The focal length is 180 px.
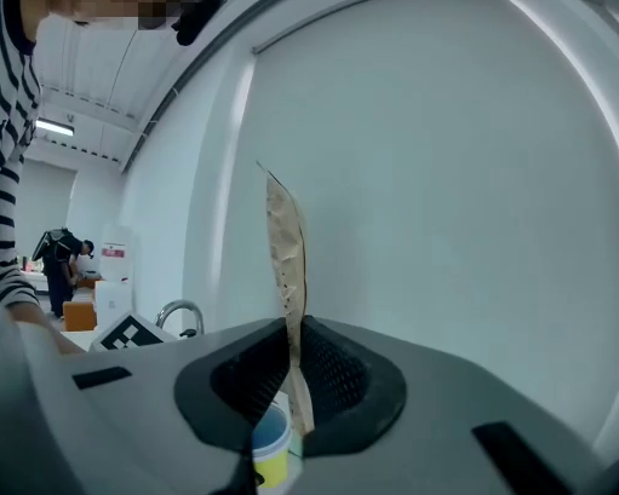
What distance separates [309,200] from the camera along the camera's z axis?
0.575 m

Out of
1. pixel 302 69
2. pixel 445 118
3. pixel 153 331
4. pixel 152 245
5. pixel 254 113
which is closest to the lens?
pixel 153 331

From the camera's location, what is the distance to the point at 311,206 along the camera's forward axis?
0.569 m

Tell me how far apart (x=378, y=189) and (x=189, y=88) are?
67.97 inches

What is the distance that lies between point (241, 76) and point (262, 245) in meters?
1.065

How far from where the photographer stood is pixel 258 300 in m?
0.640

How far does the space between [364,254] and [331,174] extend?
26.6cm

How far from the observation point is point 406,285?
1.417 ft

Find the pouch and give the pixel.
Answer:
(286,255)

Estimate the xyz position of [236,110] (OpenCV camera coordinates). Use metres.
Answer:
(-0.399, -0.755, 0.797)

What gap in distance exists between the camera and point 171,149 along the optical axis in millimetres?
900

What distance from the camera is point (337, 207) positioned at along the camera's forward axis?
528 millimetres

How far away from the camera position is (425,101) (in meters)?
0.399

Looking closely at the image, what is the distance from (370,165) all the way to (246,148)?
59.6cm

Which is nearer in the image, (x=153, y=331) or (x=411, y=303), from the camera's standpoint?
(x=153, y=331)

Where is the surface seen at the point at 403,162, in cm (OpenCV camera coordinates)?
(26.3, -22.6, 44.0)

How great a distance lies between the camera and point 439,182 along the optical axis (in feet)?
1.306
